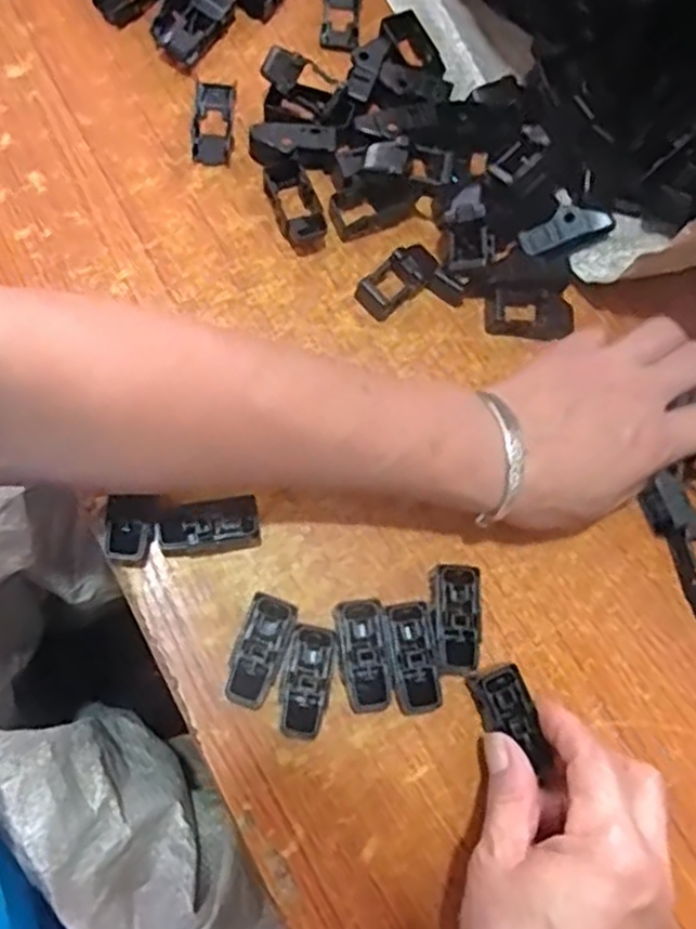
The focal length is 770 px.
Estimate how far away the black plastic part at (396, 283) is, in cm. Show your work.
Edges: (364, 310), (430, 252)
Physical size ≈ 4.9 cm
Size in pixels = √((430 - 364)² + (310 - 252)²) = 88 px
Distance = focal length · physical size / size in pixels = 770 · 4.9 / 88 = 42.9 cm
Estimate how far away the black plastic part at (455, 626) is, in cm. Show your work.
Edges: (454, 564), (457, 674)
Physical size ≈ 5.5 cm
Size in pixels = √((457 - 454)² + (674 - 564)²) = 110 px
Distance = focal length · physical size / size in pixels = 770 · 5.5 / 110 = 38.5 cm
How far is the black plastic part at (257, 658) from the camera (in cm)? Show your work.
Edges: (278, 598), (238, 705)
Physical size ≈ 5.5 cm
Size in pixels = √((278 - 238)² + (705 - 598)²) = 114 px
Distance = focal length · physical size / size in pixels = 770 · 5.5 / 114 = 37.1 cm
